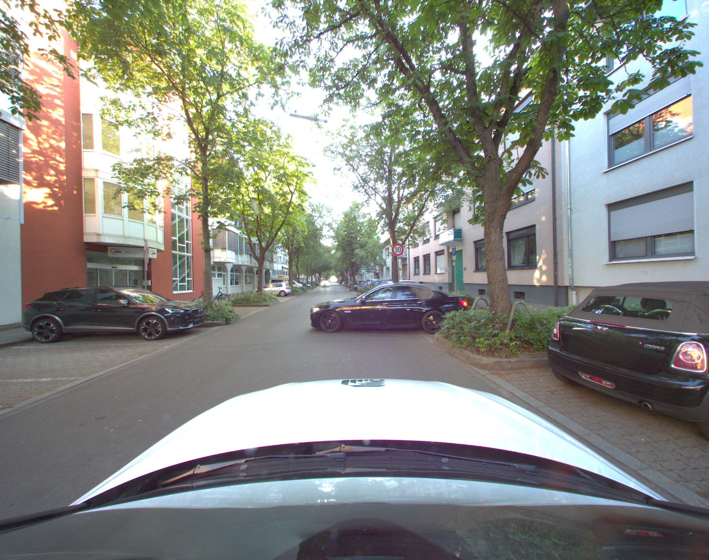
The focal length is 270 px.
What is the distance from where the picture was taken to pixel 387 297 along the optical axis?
308 inches

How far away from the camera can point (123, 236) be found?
12628mm

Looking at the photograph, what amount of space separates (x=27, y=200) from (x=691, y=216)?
20.7 metres

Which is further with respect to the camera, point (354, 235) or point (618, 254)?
point (354, 235)

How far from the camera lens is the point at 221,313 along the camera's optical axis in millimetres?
10484

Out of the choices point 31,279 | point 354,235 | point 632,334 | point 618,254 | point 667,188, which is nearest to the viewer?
point 632,334

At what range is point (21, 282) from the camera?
9181mm

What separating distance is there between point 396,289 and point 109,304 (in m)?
8.39

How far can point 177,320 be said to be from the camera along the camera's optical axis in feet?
25.7

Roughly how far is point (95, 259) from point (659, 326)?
902 inches

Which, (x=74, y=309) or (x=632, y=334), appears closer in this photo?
(x=632, y=334)

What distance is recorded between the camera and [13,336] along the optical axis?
7.81 metres

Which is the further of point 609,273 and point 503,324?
point 609,273

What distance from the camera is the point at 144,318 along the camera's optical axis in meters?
7.74

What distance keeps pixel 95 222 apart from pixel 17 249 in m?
3.19

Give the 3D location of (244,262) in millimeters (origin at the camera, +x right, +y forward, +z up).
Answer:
(-12491, 28962, 1730)

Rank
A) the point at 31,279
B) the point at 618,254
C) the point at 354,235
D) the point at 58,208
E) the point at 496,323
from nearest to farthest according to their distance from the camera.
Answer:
the point at 496,323, the point at 618,254, the point at 31,279, the point at 58,208, the point at 354,235

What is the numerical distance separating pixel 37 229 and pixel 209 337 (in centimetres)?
874

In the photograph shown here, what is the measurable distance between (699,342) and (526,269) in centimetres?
1119

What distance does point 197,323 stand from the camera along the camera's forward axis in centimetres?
884

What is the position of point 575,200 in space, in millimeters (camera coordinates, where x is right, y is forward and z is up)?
(8030, 9883, 2852)

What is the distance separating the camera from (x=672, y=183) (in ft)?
23.1

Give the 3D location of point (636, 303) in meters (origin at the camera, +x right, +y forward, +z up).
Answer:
(3.01, 2.88, -0.27)
